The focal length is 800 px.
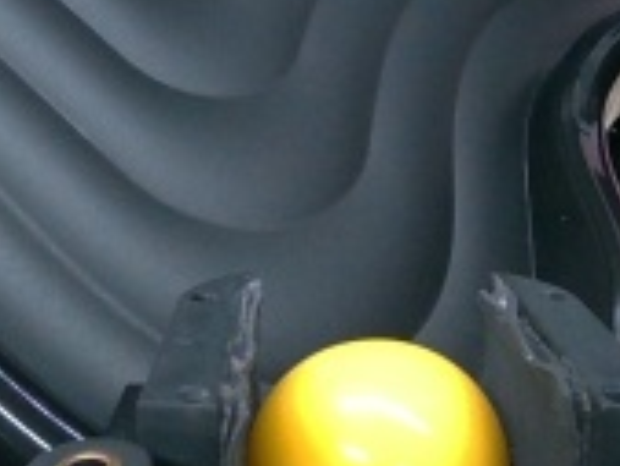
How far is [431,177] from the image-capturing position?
0.609 ft

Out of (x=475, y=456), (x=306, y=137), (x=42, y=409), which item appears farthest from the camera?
(x=306, y=137)

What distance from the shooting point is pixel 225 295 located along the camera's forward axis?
3.80 inches

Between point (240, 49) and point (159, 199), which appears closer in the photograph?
point (159, 199)

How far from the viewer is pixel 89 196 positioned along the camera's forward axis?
15.0cm

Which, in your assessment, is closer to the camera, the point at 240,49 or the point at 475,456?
the point at 475,456

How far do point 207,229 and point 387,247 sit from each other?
0.040 meters

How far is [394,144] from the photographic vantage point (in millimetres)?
186

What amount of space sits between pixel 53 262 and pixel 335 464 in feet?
0.254

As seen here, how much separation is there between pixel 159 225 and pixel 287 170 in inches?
1.29

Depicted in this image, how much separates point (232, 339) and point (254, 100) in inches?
3.93

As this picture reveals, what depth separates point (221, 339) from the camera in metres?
0.086

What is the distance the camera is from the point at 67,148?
0.153 meters

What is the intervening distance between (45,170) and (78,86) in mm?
22

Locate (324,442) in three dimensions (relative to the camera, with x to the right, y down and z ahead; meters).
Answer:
(0.002, 0.023, 0.084)

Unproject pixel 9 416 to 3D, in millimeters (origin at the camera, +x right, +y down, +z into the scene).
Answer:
(-40, 24, 103)

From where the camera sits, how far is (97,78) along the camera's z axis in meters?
0.164

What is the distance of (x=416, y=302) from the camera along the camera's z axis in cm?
16.9

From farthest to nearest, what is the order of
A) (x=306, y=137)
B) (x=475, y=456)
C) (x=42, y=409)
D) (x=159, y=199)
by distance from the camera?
(x=306, y=137) > (x=159, y=199) > (x=42, y=409) > (x=475, y=456)

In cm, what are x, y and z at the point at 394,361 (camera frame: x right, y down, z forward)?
(1.0, 1.5, 9.0)

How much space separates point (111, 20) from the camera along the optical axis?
0.563ft

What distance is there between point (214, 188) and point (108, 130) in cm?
2.4
